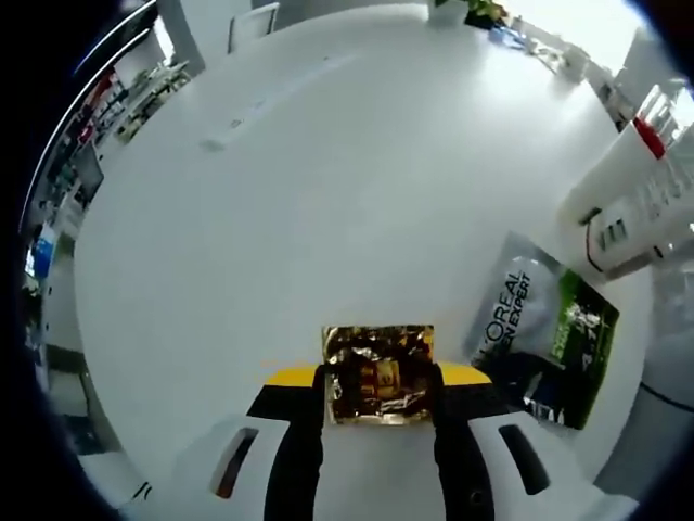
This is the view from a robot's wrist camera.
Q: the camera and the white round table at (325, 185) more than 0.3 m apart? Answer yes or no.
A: no
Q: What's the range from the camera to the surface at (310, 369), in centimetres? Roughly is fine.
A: 9 cm
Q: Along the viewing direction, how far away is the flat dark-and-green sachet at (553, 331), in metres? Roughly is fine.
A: 0.12 m
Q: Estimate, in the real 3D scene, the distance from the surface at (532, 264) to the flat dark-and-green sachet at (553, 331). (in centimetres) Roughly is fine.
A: 5 cm
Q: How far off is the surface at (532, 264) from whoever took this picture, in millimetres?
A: 141 mm
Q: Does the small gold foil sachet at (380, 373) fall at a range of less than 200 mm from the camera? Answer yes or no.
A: yes
